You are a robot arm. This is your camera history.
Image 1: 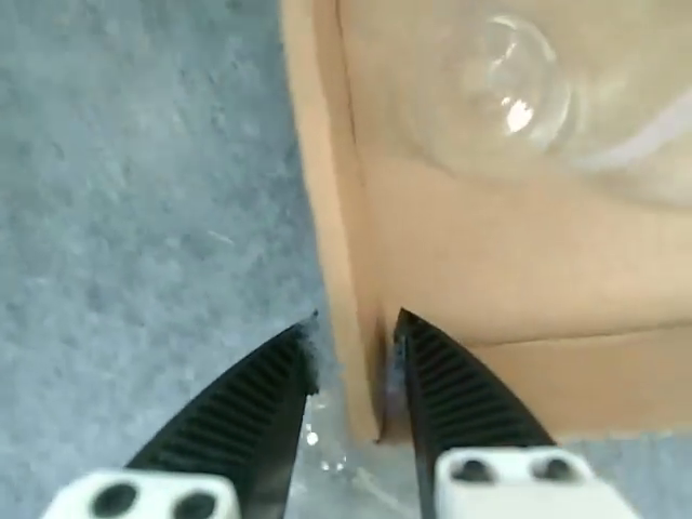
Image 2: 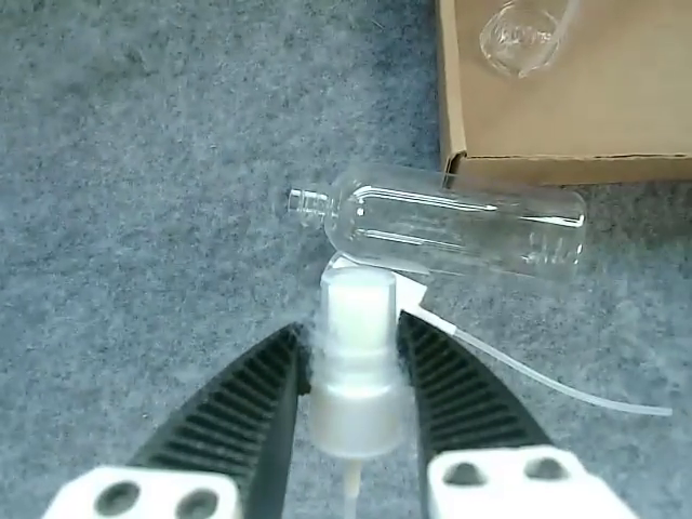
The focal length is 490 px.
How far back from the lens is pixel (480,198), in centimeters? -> 21.4 cm
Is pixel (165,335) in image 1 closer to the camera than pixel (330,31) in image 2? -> yes
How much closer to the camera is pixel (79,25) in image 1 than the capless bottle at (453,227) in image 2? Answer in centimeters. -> 9.7 cm
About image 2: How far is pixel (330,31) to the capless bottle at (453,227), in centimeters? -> 11.2 cm
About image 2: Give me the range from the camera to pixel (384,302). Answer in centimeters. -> 11.7 cm
